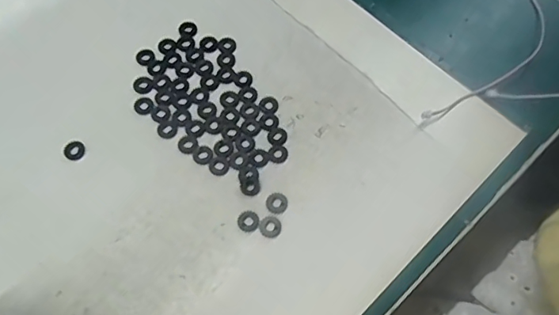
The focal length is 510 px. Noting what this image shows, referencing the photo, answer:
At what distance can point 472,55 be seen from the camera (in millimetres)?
297

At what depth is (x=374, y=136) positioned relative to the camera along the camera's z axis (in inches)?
10.76

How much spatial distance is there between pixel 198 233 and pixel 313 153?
0.236ft

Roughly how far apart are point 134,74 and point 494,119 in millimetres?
202

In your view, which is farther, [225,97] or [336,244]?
[225,97]

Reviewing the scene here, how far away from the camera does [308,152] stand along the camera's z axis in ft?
0.880

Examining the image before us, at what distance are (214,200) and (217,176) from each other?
0.042 feet

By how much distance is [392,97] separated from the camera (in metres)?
0.284

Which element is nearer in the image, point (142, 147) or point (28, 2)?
point (142, 147)

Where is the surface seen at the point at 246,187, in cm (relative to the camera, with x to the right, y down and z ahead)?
(-1.7, 1.6, 25.9)

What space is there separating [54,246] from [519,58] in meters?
0.275

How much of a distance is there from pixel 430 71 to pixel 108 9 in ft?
0.636

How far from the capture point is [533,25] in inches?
12.02

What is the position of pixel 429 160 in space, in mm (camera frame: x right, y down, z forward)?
(80, 1, 270)

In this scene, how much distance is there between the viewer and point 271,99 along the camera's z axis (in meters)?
0.282

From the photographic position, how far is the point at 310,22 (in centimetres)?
30.4

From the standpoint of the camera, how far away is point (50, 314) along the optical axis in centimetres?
23.3

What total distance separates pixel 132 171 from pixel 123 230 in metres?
0.032

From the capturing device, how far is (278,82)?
0.943 feet

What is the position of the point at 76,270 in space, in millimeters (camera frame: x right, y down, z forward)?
(-97, 54, 244)

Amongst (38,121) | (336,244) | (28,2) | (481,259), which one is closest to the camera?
(336,244)

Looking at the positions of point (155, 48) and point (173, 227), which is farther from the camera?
point (155, 48)

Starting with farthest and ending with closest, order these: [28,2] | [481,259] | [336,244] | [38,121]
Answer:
[481,259]
[28,2]
[38,121]
[336,244]
